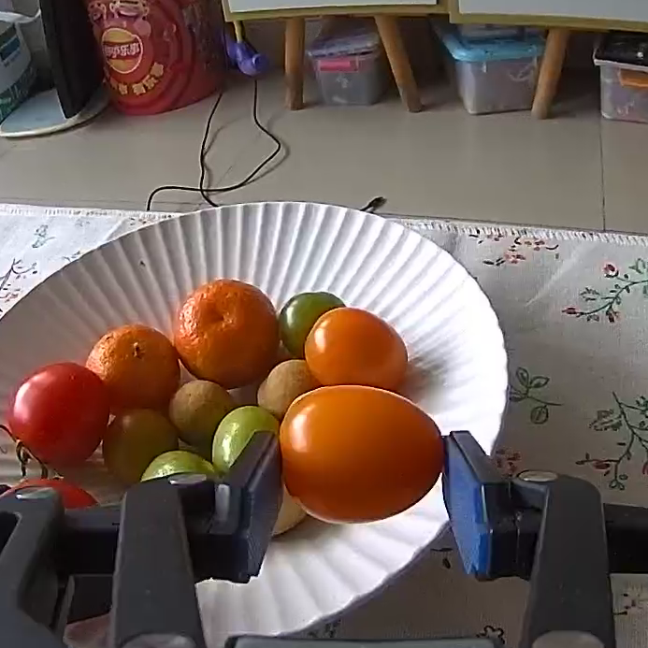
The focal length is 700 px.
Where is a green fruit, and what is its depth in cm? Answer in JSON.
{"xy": [296, 319], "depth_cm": 25.5}
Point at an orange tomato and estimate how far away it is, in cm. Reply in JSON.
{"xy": [364, 453], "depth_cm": 12.9}
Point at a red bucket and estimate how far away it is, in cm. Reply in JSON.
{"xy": [156, 32], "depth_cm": 122.0}
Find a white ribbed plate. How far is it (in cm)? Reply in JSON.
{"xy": [374, 264], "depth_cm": 28.3}
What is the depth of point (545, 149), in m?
1.054
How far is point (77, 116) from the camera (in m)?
1.313
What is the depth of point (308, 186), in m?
1.045
